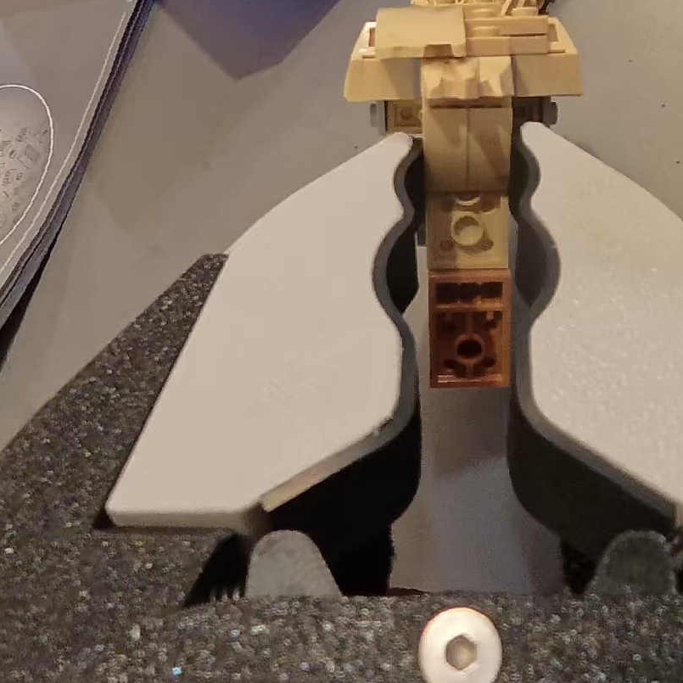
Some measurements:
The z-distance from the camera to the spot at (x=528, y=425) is 73 mm.
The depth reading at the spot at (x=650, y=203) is 94 mm.
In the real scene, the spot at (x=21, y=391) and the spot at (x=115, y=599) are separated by 197 mm, point to point.
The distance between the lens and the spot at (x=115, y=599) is 67 mm.
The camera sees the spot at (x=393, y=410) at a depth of 76 mm.
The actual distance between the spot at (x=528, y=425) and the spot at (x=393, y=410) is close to 14 mm.
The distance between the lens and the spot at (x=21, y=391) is 248 mm.
